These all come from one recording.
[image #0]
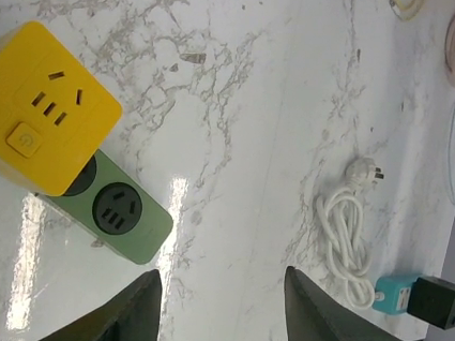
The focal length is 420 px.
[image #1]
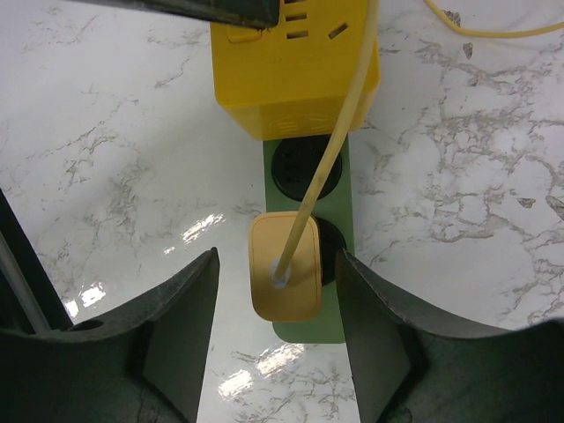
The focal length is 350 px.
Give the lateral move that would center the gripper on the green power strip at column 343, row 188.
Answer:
0.035 m to the right.
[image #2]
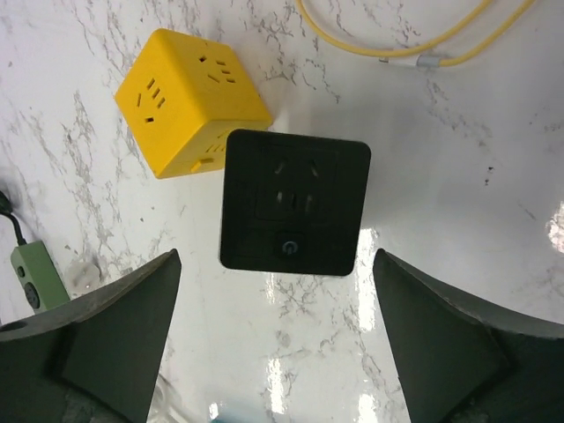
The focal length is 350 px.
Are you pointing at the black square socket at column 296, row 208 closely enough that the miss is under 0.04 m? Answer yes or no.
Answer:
Yes.
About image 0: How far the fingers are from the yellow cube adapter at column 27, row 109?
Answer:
0.117 m.
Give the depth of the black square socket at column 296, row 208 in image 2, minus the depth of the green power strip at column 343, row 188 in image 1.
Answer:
-0.035 m.
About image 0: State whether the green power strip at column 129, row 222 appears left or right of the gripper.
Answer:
Left.
